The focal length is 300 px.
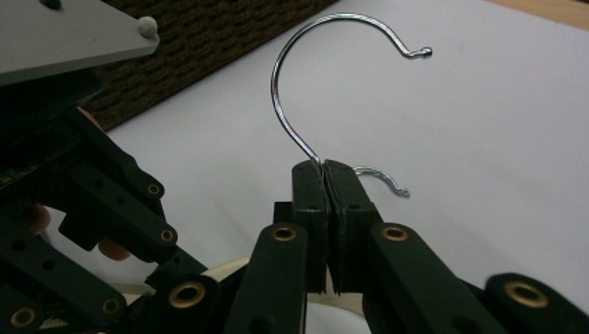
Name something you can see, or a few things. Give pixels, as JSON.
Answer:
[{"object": "chrome hook", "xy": [275, 81]}]

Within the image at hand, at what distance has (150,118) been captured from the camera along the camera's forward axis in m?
0.299

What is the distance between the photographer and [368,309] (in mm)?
73

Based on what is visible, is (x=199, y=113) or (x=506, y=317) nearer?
(x=506, y=317)

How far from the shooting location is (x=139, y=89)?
28.5 cm

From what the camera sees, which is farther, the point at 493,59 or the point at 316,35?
the point at 316,35

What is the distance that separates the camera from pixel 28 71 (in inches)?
3.27

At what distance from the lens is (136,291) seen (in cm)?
19.8

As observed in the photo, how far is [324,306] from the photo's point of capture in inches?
7.24

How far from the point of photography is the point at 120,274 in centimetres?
21.0

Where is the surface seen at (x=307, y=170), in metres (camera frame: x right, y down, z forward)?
(0.004, 0.001, 0.098)

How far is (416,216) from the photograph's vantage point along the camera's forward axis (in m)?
0.211

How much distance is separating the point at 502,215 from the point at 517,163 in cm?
4.9

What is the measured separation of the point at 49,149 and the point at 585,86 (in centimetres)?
37.9

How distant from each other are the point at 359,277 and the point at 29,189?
123mm

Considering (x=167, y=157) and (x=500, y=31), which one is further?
(x=500, y=31)

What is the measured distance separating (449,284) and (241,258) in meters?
0.160

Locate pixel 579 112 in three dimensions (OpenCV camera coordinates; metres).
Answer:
(0.234, -0.045, 0.245)
